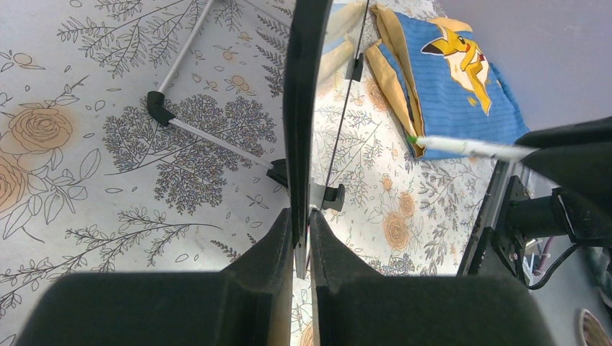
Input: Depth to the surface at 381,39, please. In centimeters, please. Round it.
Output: 42 cm
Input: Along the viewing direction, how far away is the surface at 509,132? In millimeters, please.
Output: 619 mm
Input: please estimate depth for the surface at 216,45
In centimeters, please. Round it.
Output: 27 cm
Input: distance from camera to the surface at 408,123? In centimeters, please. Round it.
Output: 39 cm
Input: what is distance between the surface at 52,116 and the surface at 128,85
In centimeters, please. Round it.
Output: 5 cm
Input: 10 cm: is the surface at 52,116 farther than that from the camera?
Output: yes
